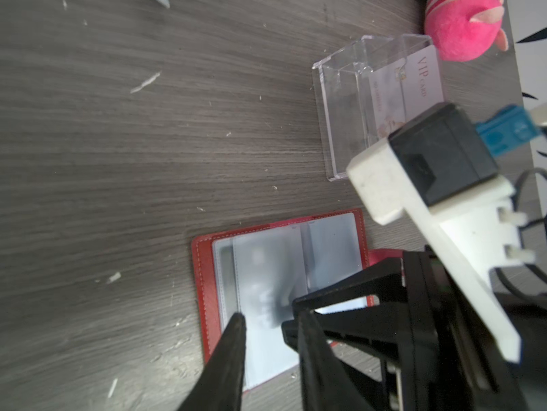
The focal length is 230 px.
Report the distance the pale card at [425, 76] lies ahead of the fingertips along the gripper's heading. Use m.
about 0.152 meters
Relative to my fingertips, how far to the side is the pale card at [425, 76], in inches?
5.3 inches right
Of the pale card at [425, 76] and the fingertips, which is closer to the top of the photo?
the pale card at [425, 76]
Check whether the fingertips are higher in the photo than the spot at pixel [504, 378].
yes
